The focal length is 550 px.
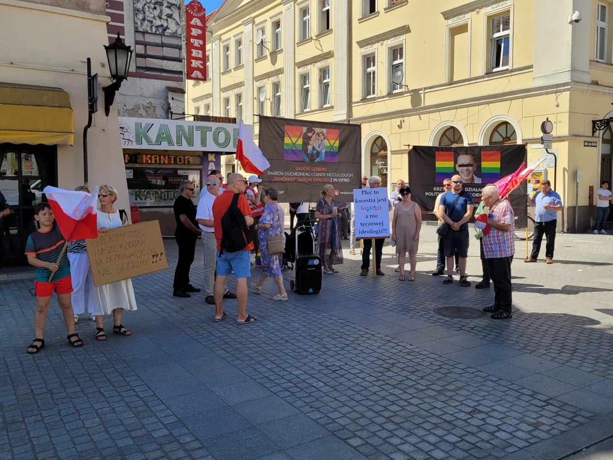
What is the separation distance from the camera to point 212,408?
14.3 ft

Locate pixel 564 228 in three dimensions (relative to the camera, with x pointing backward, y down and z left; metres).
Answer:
(-18.83, -0.05, -8.79)

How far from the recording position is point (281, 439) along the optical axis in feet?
12.6

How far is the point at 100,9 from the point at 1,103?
311cm

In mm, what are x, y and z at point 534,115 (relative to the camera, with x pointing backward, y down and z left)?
(-19469, -4041, -8049)

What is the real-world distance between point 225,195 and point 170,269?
16.9 feet

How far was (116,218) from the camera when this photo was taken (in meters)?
6.43

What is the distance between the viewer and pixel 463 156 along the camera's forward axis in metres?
12.0

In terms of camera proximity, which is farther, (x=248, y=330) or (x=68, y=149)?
(x=68, y=149)

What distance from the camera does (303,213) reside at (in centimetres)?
1166

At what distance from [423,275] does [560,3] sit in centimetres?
1309

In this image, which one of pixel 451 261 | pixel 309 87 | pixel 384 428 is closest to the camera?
pixel 384 428

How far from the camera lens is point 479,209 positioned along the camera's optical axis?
310 inches

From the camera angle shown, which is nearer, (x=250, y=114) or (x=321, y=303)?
(x=321, y=303)

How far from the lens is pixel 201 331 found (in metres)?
6.59

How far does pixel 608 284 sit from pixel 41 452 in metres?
9.09

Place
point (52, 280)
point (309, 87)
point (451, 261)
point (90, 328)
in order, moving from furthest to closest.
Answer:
point (309, 87), point (451, 261), point (90, 328), point (52, 280)

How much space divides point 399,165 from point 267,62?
1362 cm

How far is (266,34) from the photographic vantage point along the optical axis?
34281mm

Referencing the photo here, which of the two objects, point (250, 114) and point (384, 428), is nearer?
point (384, 428)

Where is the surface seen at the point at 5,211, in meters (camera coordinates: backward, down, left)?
(-8.59, -0.28, 4.69)

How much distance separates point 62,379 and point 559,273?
9.17 m

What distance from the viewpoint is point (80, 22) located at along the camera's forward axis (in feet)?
36.9
